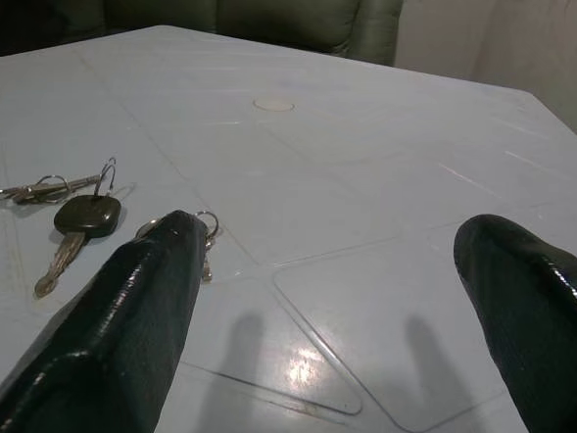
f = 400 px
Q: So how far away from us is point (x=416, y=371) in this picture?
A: I'd estimate 17.6 cm.
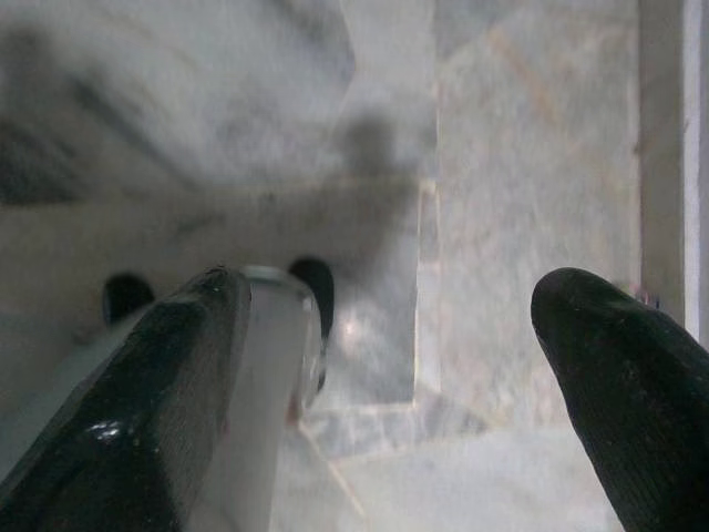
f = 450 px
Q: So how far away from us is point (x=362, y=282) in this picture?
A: I'd estimate 63.8 cm.
